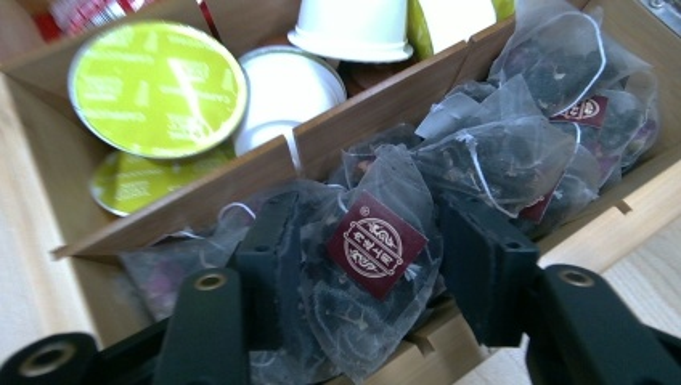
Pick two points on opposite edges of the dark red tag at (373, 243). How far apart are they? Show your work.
Actual size ≈ 2.0 cm
Opposite edges: (350, 274), (395, 216)
Size in the image = √((395 - 350)² + (274 - 216)²) = 73 px
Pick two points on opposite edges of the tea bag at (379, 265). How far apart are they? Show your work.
Actual size ≈ 3.7 cm
Opposite edges: (321, 210), (424, 307)
Size in the image = √((424 - 321)² + (307 - 210)²) = 141 px
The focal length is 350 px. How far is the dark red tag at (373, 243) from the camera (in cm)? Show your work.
Depth = focal length · actual size / size in the image = 350 · 2.0 / 73 = 9.6 cm
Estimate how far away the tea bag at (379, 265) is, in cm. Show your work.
Depth = focal length · actual size / size in the image = 350 · 3.7 / 141 = 9.2 cm
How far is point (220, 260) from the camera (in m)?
0.110
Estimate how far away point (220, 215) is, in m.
0.115
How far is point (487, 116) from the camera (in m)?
0.109
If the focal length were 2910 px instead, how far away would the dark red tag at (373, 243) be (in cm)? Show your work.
Depth = focal length · actual size / size in the image = 2910 · 2.0 / 73 = 79.7 cm
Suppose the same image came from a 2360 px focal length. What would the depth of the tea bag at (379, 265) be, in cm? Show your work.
Depth = focal length · actual size / size in the image = 2360 · 3.7 / 141 = 61.9 cm
